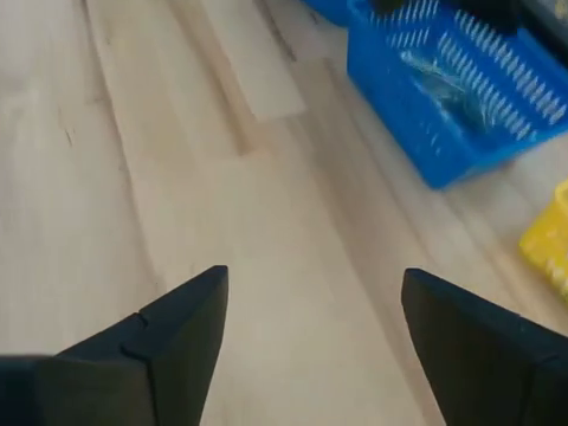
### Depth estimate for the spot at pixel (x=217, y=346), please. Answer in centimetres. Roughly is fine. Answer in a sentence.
The distance between the lens and the spot at pixel (x=217, y=346) is 10 centimetres.

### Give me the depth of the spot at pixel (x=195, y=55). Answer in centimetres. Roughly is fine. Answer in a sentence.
Along the camera's viewing axis, the spot at pixel (x=195, y=55) is 30 centimetres out.

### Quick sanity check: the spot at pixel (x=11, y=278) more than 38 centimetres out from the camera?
no

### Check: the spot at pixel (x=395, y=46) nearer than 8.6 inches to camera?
no

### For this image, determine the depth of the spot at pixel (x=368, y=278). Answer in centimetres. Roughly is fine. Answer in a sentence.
The camera is separated from the spot at pixel (x=368, y=278) by 23 centimetres.

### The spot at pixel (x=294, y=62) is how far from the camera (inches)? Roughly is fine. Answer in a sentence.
Seen from the camera, the spot at pixel (x=294, y=62) lies at a depth of 12 inches.

